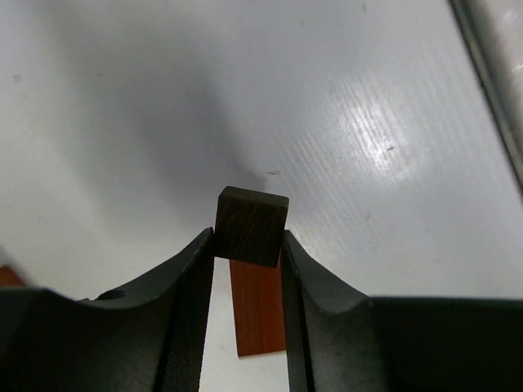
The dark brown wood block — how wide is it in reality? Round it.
3 cm
